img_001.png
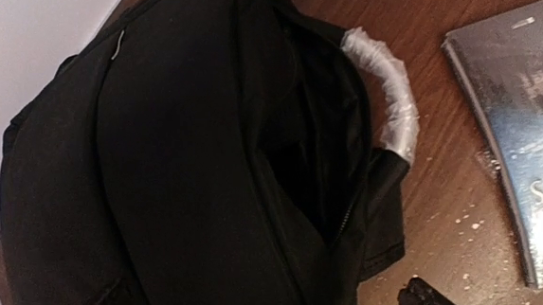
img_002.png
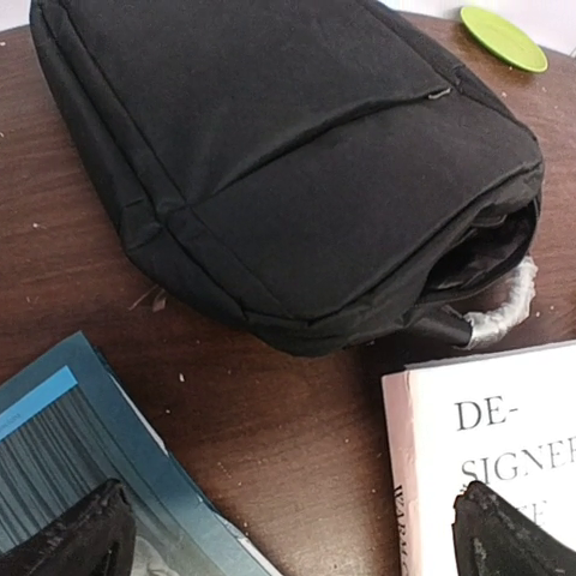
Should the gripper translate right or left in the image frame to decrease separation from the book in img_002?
right
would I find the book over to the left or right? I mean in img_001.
right
